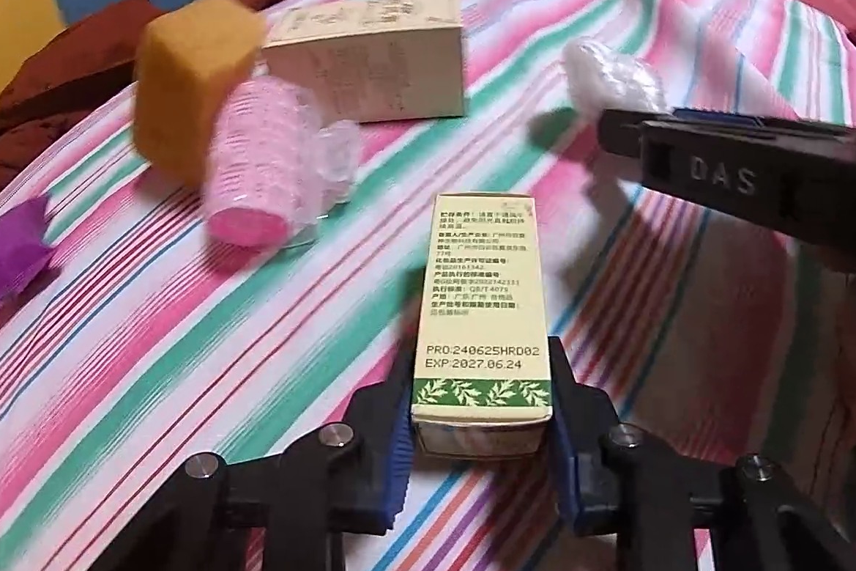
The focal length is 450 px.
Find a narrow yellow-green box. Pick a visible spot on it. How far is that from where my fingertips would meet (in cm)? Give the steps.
Where the fingertips would meet: at (478, 346), depth: about 13.1 cm
Narrow yellow-green box: at (482, 360), depth: about 9.7 cm
Forward = object depth - fingertip depth = 9.7 - 13.1 = -3.4 cm
Right of the fingertips: about 0.1 cm
Down from the fingertips: about -0.6 cm
Straight-line distance = sqrt(forward^2 + right^2 + down^2) = sqrt((-3.4)^2 + 0.1^2 + (-0.6)^2) = 3.5 cm
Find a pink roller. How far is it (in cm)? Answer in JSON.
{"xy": [263, 188], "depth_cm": 14.3}
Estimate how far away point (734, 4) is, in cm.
36.3
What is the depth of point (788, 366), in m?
0.118
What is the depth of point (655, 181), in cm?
11.1
